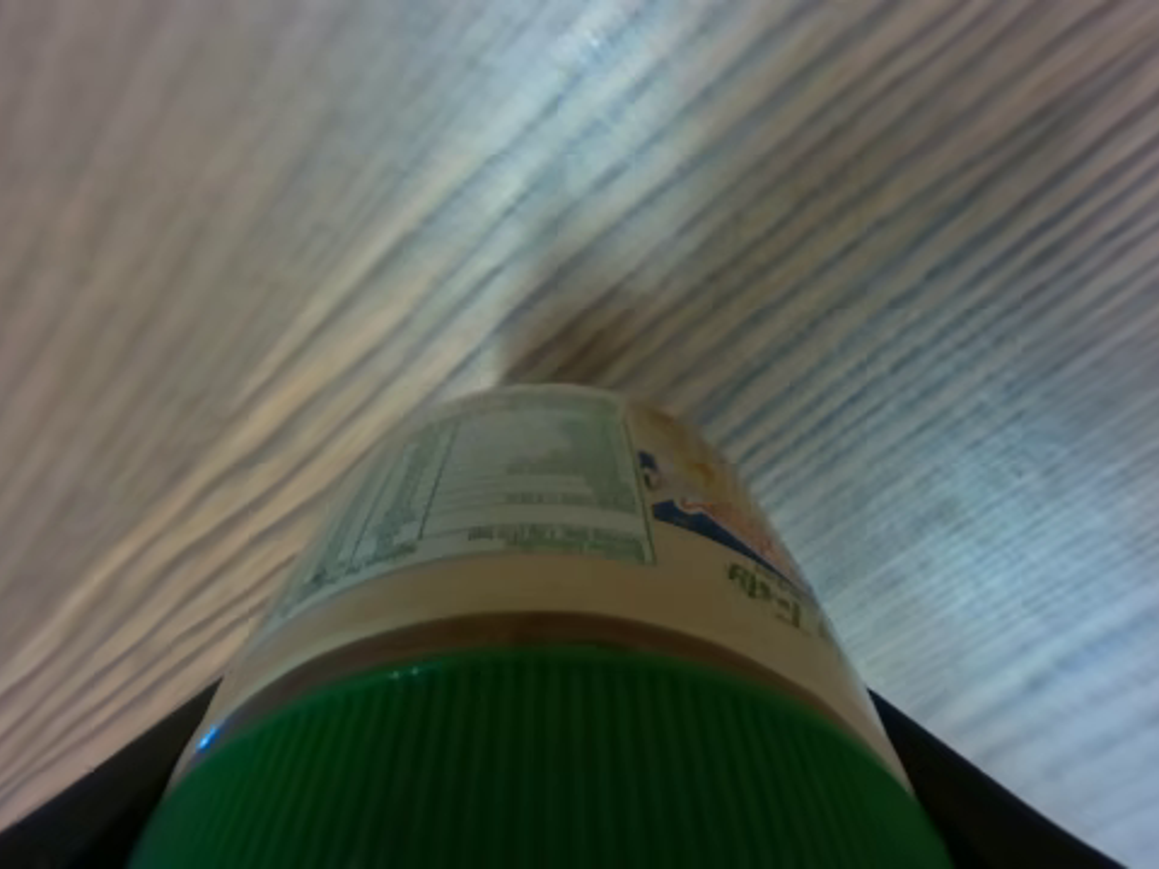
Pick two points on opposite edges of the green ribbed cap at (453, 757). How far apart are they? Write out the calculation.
Actual size ≈ 5.3 cm
Endpoints: (203, 758), (870, 756)
Size in the image = √((870 - 203)² + (758 - 756)²) = 667 px
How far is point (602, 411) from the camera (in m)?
0.102
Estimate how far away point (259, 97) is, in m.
0.156
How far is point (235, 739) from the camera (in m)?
0.062
